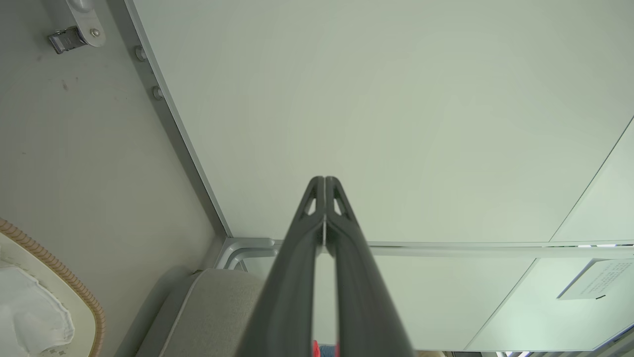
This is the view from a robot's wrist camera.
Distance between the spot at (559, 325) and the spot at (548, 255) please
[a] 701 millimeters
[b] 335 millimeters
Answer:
a
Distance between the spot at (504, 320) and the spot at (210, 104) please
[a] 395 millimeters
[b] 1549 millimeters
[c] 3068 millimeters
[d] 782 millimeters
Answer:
b
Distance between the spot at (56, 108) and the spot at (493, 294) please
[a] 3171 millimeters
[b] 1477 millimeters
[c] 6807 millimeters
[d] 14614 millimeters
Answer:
b
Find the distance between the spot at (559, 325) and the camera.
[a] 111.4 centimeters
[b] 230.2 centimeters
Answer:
a
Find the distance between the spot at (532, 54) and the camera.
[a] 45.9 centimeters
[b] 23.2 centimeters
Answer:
a
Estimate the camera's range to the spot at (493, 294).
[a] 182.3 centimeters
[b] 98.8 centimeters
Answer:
b
